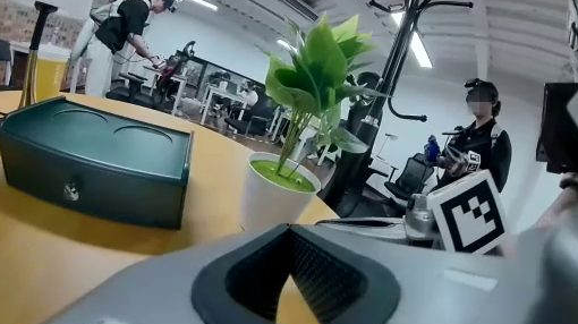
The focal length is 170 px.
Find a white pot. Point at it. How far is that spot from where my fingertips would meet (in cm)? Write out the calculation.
Where the fingertips would meet: at (298, 220), depth ≈ 11.0 cm
White pot: at (279, 192), depth ≈ 18.0 cm
Forward = object depth - fingertip depth = 18.0 - 11.0 = 7.0 cm
Right of the fingertips ≈ -1.5 cm
Down from the fingertips ≈ 0.1 cm
Total distance = sqrt(forward^2 + right^2 + down^2) = sqrt(7.0^2 + (-1.5)^2 + 0.1^2) = 7.2 cm
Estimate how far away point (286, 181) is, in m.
0.23
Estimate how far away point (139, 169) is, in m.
0.14
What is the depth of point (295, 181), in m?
0.24
